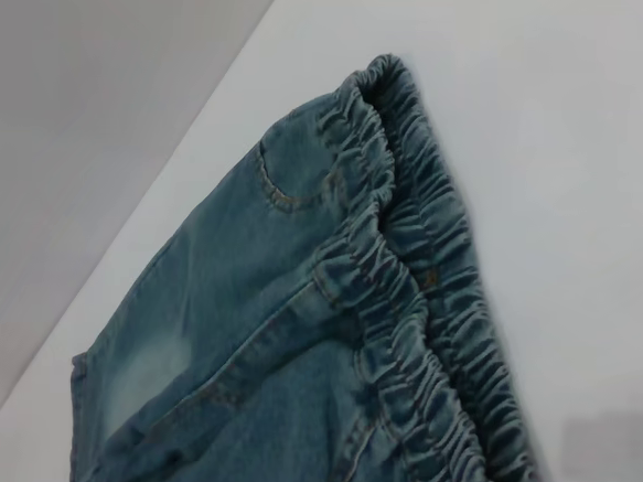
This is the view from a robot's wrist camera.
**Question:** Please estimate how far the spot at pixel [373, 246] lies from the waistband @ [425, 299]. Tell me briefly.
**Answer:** Straight line: 31 mm.

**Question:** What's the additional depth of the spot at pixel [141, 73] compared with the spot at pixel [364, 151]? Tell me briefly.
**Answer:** Around 192 mm, I think.

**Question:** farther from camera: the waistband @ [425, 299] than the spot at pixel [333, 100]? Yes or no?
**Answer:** no

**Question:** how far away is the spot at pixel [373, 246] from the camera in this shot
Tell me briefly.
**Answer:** It's roughly 288 mm from the lens.

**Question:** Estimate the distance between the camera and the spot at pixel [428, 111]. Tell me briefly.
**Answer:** 318 mm, roughly.

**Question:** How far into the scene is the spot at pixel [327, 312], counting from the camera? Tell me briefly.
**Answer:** 313 mm.

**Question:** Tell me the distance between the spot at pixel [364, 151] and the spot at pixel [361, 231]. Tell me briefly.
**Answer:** Roughly 52 mm in a straight line.

